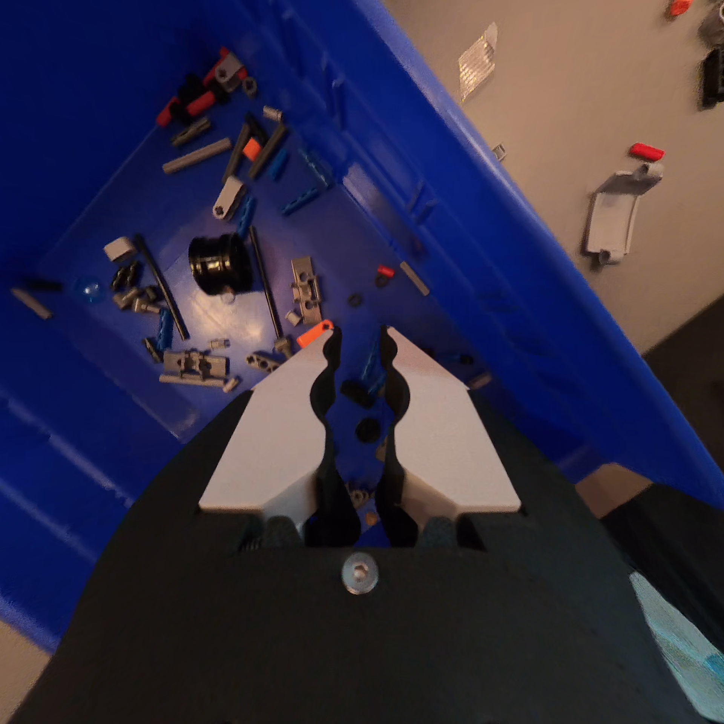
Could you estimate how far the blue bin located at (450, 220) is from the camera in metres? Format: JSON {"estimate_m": 0.105}
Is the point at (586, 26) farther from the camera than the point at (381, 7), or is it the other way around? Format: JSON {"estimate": "point at (586, 26)"}
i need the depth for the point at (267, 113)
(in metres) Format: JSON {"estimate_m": 0.157}
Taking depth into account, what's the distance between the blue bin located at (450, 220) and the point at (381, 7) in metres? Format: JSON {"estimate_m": 0.054}
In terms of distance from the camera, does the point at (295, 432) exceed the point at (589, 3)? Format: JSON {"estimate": false}
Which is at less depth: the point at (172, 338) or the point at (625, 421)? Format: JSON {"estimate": "point at (625, 421)"}
